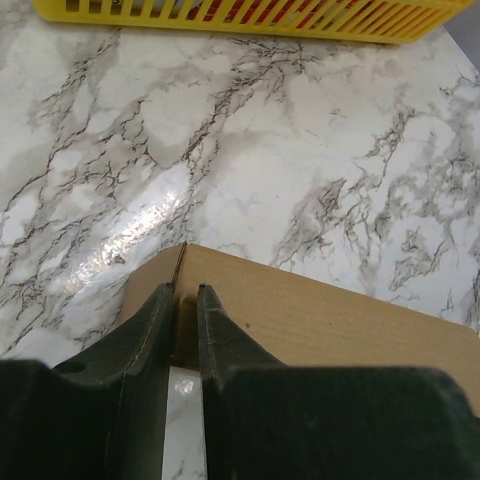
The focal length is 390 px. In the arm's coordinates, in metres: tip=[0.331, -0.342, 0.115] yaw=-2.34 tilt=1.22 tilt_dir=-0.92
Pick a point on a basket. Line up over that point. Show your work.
Basket: pixel (362, 20)
Spot straight below the gripper: (184, 294)
Error right in the picture: about 0.186 m
Error up in the picture: about 0.272 m
Picture right, in the arm's axes = (cos(yaw), sin(yaw)) = (cos(-2.34), sin(-2.34)) = (-0.696, -0.718)
Picture up, in the arm's axes = (-sin(yaw), cos(yaw)) = (0.718, -0.696)
Move = error right * picture right + error up * picture up = 0.186 * (-0.696, -0.718) + 0.272 * (0.718, -0.696) = (0.066, -0.323) m
New position = tip + move = (0.331, -0.342) + (0.066, -0.323) = (0.397, -0.665) m
Distance to move = sqrt(0.066^2 + (-0.323)^2) = 0.330 m
Lined up before moving (within 0.02 m)? 0.330 >= 0.02, so no
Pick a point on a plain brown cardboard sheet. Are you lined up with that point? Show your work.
Plain brown cardboard sheet: pixel (313, 324)
Spot straight below the gripper: (184, 294)
Error right in the picture: about 0.058 m
Error up in the picture: about -0.009 m
Picture right, in the arm's axes = (cos(yaw), sin(yaw)) = (cos(-2.34), sin(-2.34)) = (-0.696, -0.718)
Picture up, in the arm's axes = (-sin(yaw), cos(yaw)) = (0.718, -0.696)
Move = error right * picture right + error up * picture up = 0.058 * (-0.696, -0.718) + (-0.009) * (0.718, -0.696) = (-0.047, -0.035) m
New position = tip + move = (0.331, -0.342) + (-0.047, -0.035) = (0.284, -0.377) m
Distance to move = sqrt((-0.047)^2 + (-0.035)^2) = 0.059 m
Lined up (within 0.02 m)? 0.059 >= 0.02, so no
